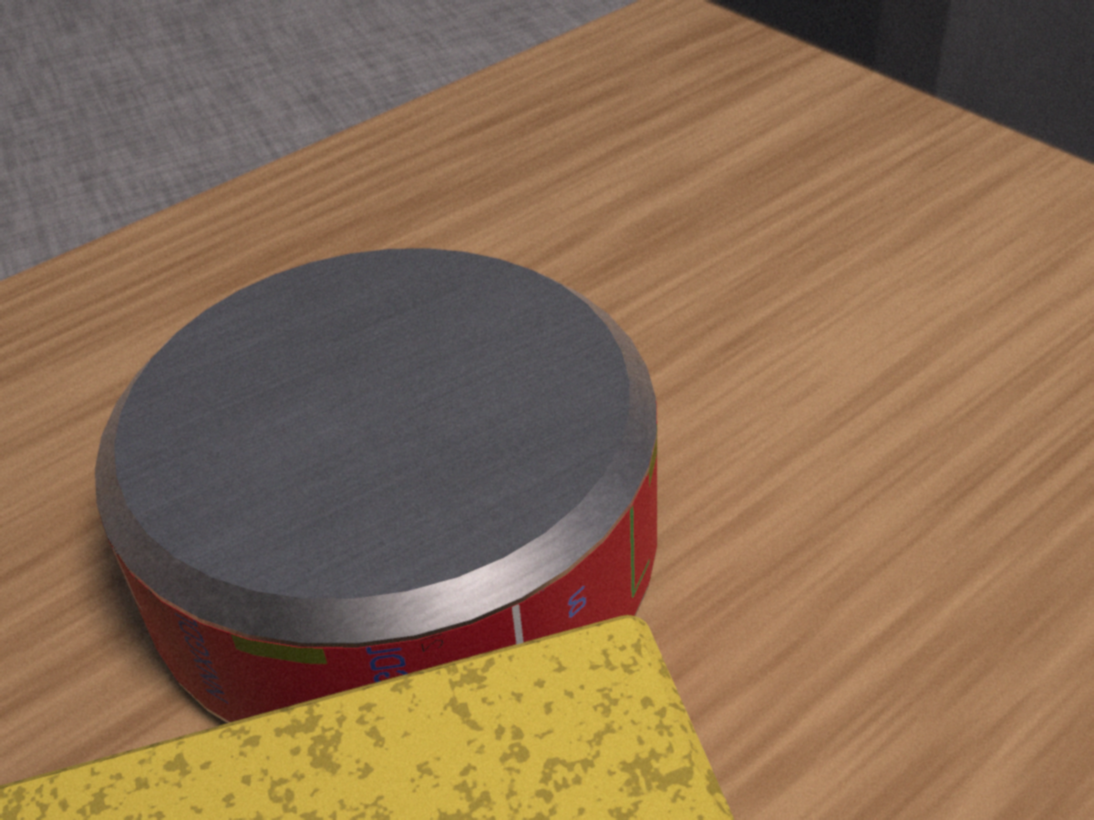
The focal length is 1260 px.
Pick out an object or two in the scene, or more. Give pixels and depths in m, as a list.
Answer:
- can [379,476]: 0.177 m

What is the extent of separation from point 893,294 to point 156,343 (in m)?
0.151

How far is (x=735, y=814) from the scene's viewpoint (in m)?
0.174

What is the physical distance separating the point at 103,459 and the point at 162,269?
10.1cm

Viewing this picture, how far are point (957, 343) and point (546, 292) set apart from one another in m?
0.089

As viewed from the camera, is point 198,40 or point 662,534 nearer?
point 662,534

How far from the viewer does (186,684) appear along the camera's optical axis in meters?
0.186

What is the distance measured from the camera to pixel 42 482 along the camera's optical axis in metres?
0.230

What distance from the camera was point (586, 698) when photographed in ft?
0.491

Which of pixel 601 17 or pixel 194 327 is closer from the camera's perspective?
pixel 194 327

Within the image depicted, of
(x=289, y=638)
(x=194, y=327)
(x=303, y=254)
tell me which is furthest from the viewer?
(x=303, y=254)

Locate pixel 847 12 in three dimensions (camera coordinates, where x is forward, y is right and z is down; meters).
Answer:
(2.233, 0.534, -0.708)

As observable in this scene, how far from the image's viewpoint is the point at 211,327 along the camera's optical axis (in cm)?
20.4

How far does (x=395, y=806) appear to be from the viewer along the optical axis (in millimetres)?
140

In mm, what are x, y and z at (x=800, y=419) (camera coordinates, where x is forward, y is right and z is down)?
(231, 47, 2)

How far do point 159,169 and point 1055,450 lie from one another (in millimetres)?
216

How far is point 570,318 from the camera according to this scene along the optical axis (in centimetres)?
20.0

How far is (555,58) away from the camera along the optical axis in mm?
339
